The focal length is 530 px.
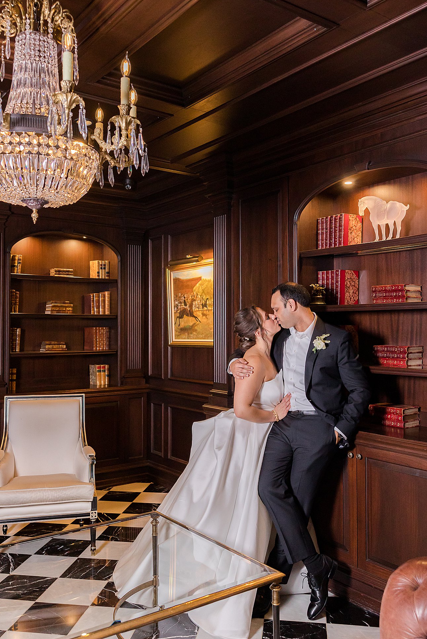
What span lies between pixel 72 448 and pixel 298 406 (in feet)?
7.05

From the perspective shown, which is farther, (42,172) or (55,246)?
(55,246)

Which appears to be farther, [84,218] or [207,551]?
[84,218]

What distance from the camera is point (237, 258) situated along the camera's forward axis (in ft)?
14.8

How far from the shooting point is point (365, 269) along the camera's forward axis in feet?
12.7

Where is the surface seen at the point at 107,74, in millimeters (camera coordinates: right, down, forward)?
(-624, -1444, 3085)

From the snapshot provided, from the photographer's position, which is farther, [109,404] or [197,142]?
[109,404]

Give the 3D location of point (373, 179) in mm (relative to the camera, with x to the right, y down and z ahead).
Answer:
(1111, -977, 3691)

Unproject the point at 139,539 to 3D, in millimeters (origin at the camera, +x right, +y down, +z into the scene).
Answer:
(-389, 1160, 2787)

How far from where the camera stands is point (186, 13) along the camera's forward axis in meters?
2.54

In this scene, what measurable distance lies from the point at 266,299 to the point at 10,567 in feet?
8.34

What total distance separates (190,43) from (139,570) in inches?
105

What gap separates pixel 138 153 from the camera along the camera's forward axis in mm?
4032

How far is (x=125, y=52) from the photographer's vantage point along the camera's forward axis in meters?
2.79

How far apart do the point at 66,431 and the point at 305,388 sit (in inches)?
89.0

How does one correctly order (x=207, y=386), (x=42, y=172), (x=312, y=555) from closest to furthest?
(x=42, y=172) < (x=312, y=555) < (x=207, y=386)

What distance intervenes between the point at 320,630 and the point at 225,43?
3.24 m

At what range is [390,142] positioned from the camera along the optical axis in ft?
10.6

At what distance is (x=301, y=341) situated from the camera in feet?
11.0

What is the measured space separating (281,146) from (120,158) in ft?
5.58

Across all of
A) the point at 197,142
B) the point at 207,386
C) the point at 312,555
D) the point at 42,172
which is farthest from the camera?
the point at 207,386

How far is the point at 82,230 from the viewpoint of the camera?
589 cm

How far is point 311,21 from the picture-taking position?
98.6 inches
